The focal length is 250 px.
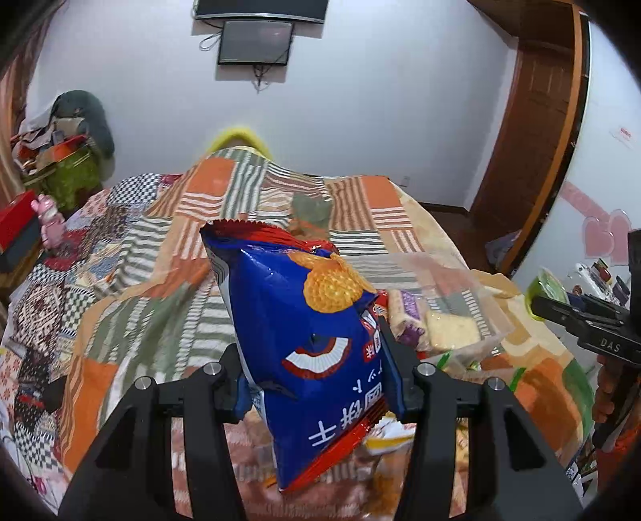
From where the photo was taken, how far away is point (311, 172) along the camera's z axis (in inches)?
63.44

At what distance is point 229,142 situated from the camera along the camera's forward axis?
1.31 meters

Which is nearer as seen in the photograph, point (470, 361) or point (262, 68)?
point (470, 361)

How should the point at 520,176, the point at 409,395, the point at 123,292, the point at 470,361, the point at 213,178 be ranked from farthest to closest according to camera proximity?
the point at 520,176 > the point at 213,178 > the point at 123,292 > the point at 470,361 > the point at 409,395

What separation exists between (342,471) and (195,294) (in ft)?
0.92

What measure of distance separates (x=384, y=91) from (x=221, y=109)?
1043 millimetres

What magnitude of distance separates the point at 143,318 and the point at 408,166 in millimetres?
1942

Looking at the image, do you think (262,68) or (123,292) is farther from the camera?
(262,68)

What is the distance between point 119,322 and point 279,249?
0.33m

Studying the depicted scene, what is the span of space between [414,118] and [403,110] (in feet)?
0.40

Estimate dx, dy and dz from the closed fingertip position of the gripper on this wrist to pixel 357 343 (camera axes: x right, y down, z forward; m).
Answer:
(0.013, -0.006, -0.051)

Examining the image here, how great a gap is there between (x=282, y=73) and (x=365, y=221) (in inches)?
45.25

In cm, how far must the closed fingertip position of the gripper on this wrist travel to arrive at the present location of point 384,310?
18.2

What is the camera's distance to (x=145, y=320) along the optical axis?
0.23 m

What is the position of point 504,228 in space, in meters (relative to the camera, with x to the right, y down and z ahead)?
(1.576, -0.266, 1.690)

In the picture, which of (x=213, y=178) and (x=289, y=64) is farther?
(x=289, y=64)

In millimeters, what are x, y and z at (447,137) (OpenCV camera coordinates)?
(1029, -997, 1642)

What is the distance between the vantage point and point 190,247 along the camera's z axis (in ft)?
1.57

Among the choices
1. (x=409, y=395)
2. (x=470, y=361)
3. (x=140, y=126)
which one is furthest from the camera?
(x=140, y=126)

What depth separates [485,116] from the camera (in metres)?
1.55

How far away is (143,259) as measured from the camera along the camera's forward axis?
0.40 meters

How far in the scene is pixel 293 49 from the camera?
1.03 meters

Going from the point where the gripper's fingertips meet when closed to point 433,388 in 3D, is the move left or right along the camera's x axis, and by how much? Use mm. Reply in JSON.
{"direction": "right", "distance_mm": 35}

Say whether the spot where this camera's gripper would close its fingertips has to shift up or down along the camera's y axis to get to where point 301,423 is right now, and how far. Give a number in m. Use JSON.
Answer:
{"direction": "down", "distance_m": 0.018}

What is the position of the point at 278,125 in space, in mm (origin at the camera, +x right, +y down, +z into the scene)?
(-266, -821, 1338)

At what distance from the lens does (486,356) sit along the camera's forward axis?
0.27m

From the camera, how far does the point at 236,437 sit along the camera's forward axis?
182mm
